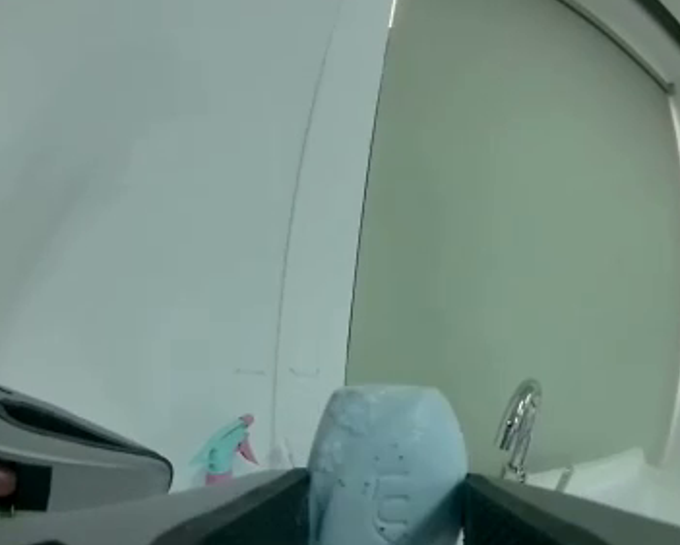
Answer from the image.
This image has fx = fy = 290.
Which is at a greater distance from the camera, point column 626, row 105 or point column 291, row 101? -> point column 626, row 105
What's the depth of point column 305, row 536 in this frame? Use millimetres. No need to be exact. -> 72 mm
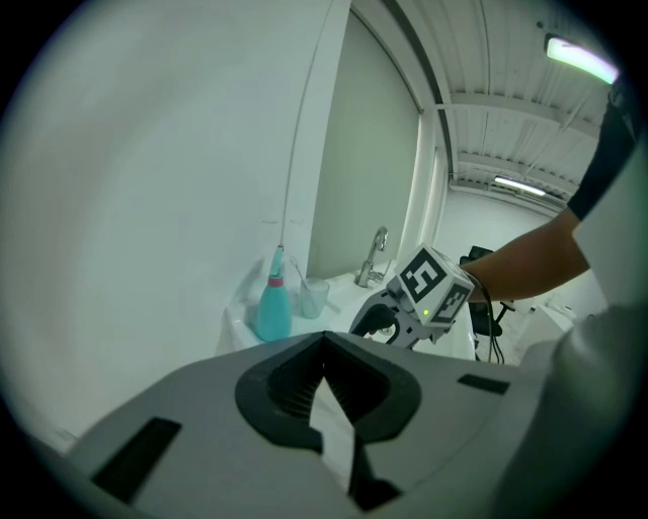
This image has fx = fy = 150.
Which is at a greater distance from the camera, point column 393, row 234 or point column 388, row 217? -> point column 393, row 234
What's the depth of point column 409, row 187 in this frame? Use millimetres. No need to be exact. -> 1411 mm
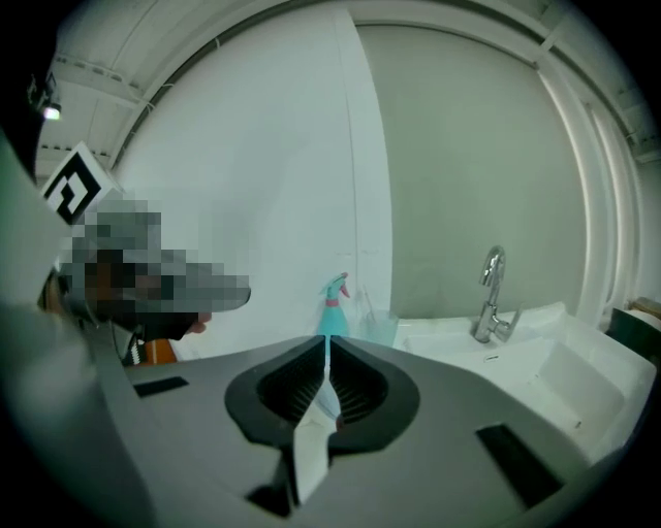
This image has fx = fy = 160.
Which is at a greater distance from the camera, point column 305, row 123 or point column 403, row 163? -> point column 403, row 163
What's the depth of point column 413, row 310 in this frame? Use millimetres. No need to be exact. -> 576 mm
